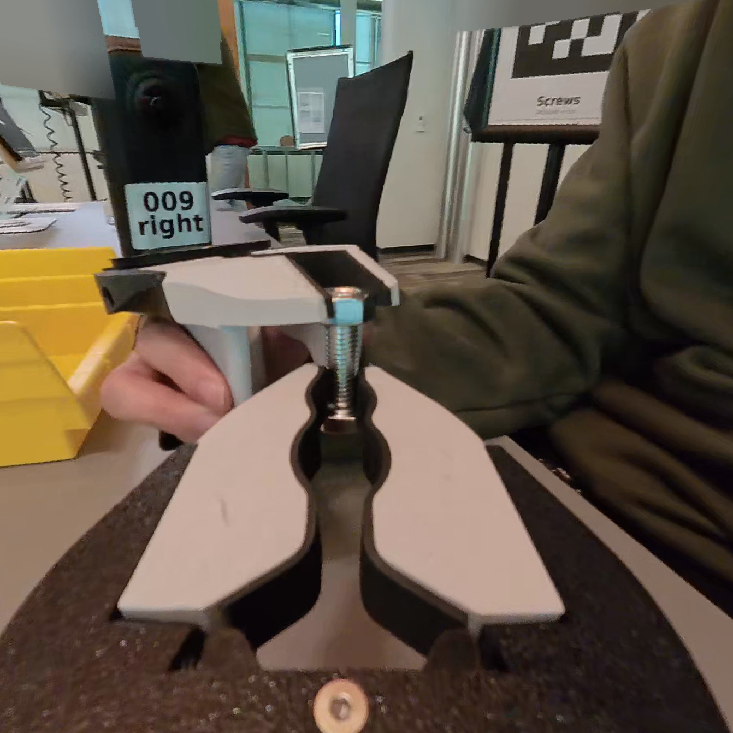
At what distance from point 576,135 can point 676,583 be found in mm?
650

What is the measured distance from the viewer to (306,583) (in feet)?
0.222

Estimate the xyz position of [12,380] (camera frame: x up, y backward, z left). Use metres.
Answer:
(-0.011, -0.246, 0.208)

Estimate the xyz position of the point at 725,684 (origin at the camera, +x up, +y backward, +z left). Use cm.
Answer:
(-12.9, -17.2, -14.3)

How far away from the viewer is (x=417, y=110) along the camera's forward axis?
12.993 ft

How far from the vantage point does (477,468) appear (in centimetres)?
8.7

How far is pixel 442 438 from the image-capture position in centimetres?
9.6

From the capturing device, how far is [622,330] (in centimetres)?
35.5

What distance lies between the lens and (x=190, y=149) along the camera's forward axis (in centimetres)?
21.1

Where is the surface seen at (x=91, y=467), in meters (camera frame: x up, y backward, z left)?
(-0.070, -0.280, 0.186)

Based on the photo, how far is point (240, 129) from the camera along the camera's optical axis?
1.348 meters

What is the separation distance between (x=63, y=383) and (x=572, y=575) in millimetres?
289

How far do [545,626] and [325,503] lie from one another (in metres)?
0.208

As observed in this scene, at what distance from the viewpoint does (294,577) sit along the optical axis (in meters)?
0.066

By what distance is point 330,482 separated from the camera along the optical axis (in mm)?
275

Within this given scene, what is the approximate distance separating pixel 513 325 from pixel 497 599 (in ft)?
0.977
